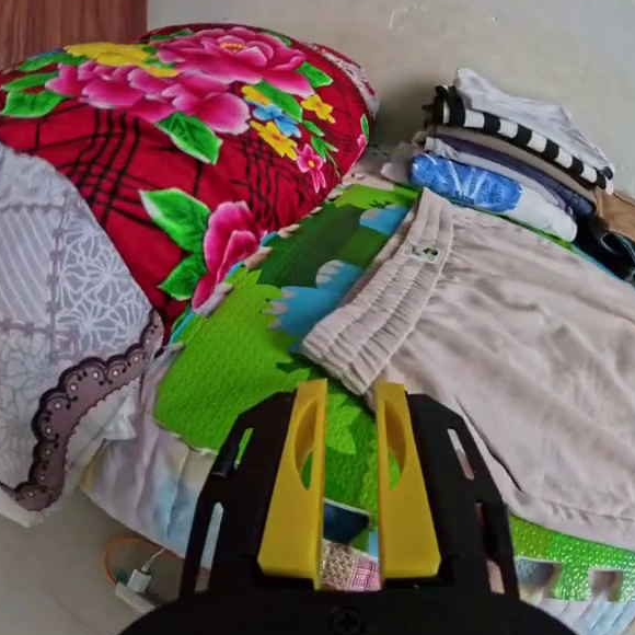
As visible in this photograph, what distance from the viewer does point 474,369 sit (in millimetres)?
265

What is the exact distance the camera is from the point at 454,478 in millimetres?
69

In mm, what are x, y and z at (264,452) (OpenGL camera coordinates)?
(-16, -38, -83)

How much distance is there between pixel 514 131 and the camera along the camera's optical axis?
493 millimetres

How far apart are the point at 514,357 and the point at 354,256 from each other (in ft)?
0.752

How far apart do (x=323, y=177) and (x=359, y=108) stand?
320 mm

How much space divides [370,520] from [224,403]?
0.145 metres

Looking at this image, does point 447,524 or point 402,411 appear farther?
point 402,411

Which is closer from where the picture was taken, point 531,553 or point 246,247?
point 531,553

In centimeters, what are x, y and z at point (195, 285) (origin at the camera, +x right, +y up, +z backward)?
(-10.6, 3.0, -26.2)

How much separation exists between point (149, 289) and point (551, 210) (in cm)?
75.8

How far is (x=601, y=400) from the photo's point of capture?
0.235m

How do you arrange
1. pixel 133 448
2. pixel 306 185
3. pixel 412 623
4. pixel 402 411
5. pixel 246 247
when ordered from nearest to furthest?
pixel 412 623 → pixel 402 411 → pixel 133 448 → pixel 246 247 → pixel 306 185

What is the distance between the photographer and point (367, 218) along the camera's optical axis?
1.634 feet

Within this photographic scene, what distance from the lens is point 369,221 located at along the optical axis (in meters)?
0.490

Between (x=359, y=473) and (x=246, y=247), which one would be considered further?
(x=246, y=247)

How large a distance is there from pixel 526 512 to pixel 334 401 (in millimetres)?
186

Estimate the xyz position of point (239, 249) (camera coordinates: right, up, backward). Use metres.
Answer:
(-0.079, 0.070, -0.307)

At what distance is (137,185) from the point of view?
226mm

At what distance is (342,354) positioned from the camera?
0.852ft

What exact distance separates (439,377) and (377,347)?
6.3 centimetres

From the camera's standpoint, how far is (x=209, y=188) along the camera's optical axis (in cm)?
27.8

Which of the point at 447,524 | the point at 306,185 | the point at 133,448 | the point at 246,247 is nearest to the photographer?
the point at 447,524
